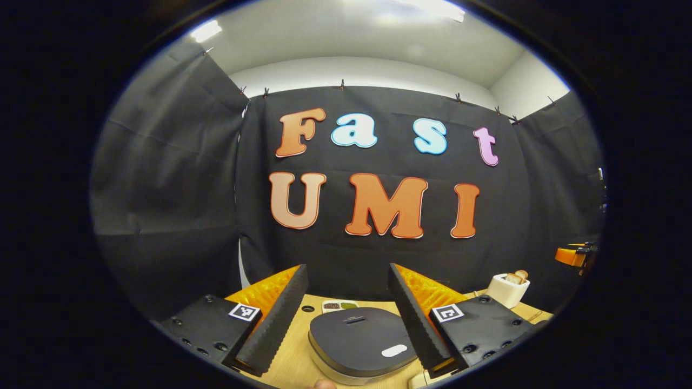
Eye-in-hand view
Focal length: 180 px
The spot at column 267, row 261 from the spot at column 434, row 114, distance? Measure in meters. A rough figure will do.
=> 1.35 meters
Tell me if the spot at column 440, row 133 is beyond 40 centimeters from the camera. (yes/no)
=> yes
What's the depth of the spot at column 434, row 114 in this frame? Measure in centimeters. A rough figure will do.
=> 77 centimeters
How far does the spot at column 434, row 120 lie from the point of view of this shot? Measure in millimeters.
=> 763 millimeters
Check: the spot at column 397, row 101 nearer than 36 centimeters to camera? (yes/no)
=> no
